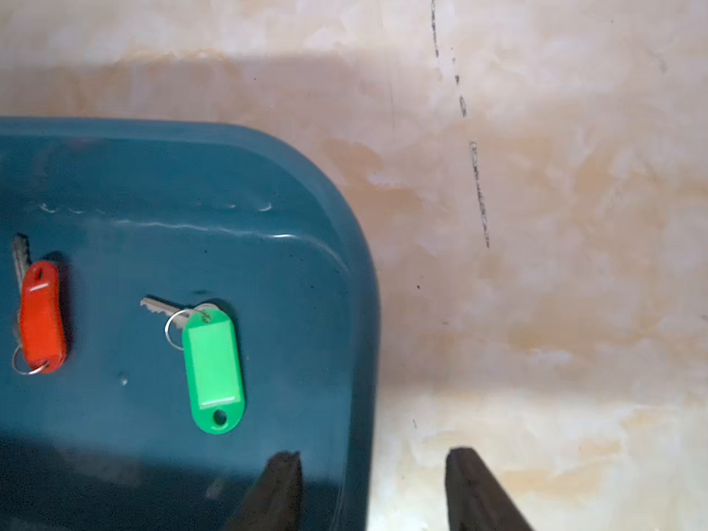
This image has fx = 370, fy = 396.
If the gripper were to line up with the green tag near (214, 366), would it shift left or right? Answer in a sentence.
The lateral correction needed for the green tag near (214, 366) is to the left.

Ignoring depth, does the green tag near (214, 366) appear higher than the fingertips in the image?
Yes.

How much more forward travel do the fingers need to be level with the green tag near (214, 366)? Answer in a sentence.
Depth-wise, along the approach, the green tag near (214, 366) lies in front of the fingers by 5.9 centimeters.

